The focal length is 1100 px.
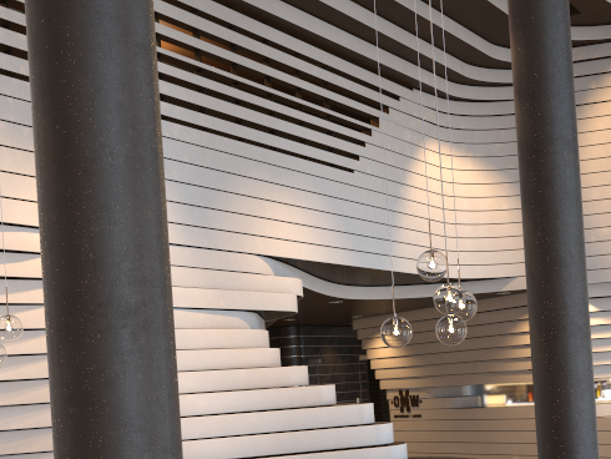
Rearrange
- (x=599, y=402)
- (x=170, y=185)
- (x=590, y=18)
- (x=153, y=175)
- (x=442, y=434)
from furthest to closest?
(x=442, y=434), (x=599, y=402), (x=590, y=18), (x=170, y=185), (x=153, y=175)

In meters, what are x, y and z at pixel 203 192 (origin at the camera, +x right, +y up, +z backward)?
(-0.89, 0.31, -9.76)

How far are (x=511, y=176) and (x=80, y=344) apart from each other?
12500 millimetres

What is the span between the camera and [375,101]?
13199mm

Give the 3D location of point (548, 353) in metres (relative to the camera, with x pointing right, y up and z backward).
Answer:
(1.51, -0.77, -6.86)

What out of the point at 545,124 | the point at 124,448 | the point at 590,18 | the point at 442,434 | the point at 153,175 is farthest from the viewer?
the point at 442,434

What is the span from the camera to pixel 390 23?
41.6 feet

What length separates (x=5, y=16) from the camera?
26.0 feet

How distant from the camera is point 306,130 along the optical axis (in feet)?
37.8

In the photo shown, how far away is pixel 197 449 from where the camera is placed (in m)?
8.39

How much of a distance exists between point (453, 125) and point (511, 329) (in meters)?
3.19

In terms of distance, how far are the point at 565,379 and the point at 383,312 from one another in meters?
11.1

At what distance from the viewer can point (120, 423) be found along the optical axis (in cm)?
300

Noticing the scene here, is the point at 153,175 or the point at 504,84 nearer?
the point at 153,175

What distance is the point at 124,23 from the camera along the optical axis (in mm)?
3191

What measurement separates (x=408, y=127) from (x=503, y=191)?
6.36ft

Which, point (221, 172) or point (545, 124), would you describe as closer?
point (545, 124)

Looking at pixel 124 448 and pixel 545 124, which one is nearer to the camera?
pixel 124 448

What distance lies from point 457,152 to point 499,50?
1374mm

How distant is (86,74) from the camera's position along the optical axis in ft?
10.3

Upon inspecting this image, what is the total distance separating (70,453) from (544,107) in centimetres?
476

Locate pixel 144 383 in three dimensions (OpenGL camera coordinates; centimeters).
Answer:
(-45, -43, -304)

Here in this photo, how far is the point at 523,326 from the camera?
15779 mm
